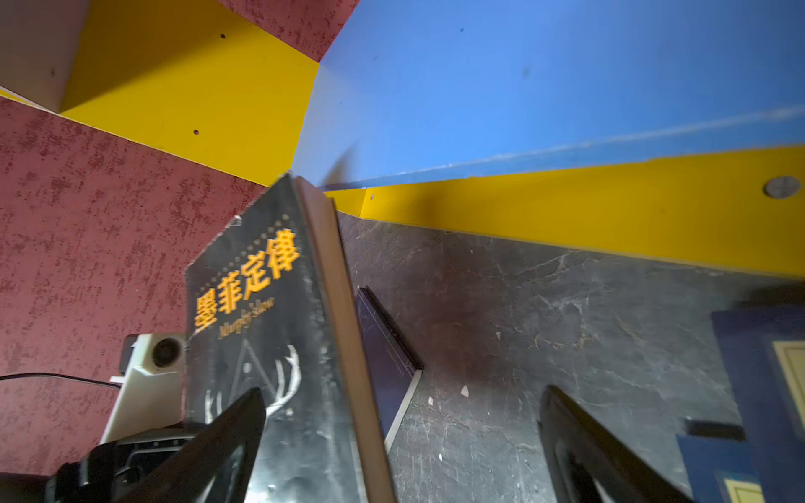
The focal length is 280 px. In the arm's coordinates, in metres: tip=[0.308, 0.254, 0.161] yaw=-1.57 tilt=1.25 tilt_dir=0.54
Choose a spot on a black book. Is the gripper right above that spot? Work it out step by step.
Black book: pixel (272, 320)
Where the gripper would land: (609, 402)
Error right in the image: about -0.099 m
Error up in the image: about 0.044 m
Image right, in the arm's axes = (cos(yaw), sin(yaw)) = (cos(-1.57), sin(-1.57)) = (0.001, -1.000)
Image up, in the arm's axes = (-sin(yaw), cos(yaw)) = (1.000, 0.001)
Move = error right * image right + error up * image up = -0.099 * (0.001, -1.000) + 0.044 * (1.000, 0.001) = (0.044, 0.099) m
New position = tip + move = (0.308, 0.254) + (0.044, 0.099) = (0.352, 0.353) m
Length of the move = sqrt(0.044^2 + 0.099^2) = 0.108 m
Lined up (within 0.02 m)? 0.108 >= 0.02, so no
